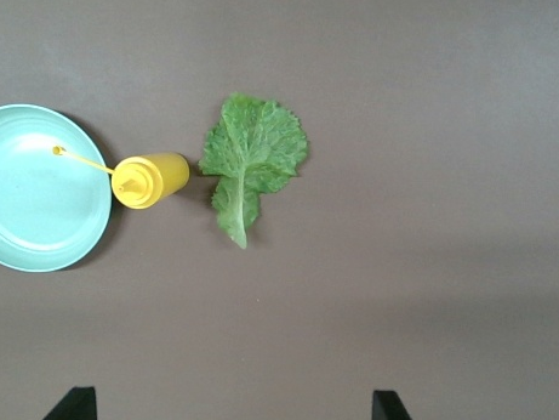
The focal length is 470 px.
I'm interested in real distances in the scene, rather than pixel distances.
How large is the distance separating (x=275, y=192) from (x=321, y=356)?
219 mm

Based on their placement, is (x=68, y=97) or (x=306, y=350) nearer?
(x=68, y=97)

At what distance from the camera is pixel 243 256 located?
0.580 meters

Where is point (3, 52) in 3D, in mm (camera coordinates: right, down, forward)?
(-325, -184, 548)

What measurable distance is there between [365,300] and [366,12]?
338 millimetres

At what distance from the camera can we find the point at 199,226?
1.889ft

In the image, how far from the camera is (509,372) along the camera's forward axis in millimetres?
595

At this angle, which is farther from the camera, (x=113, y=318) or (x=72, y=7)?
(x=113, y=318)

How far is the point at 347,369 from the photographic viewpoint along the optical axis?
599 mm

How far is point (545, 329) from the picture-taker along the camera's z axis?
0.586 m

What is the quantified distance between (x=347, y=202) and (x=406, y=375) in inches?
9.45

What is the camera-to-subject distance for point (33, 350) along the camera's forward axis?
23.74 inches

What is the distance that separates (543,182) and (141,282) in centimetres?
50.4

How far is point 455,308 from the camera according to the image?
584 mm

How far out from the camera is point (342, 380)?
0.601 metres

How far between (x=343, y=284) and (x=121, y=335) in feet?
0.963

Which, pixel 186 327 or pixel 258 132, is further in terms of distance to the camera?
pixel 186 327

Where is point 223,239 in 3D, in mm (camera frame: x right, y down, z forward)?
(-69, 37, 578)

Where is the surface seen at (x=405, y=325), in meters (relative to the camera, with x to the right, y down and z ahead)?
(0.159, 0.147, 0.589)

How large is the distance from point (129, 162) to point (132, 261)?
0.199 metres

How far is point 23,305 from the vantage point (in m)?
0.594
